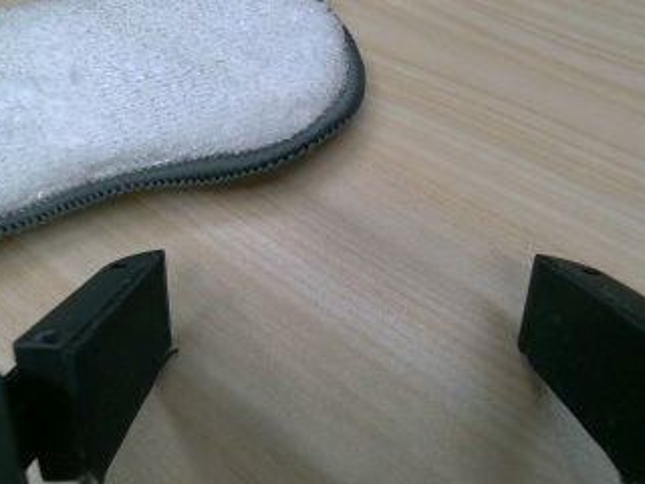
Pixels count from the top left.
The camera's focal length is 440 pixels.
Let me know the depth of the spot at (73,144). about 10.6 centimetres
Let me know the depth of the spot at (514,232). about 11.8 centimetres
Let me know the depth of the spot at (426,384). about 9.9 centimetres
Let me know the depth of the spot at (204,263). about 11.0 centimetres
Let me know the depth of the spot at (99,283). about 7.1 centimetres
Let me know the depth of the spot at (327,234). about 11.6 centimetres
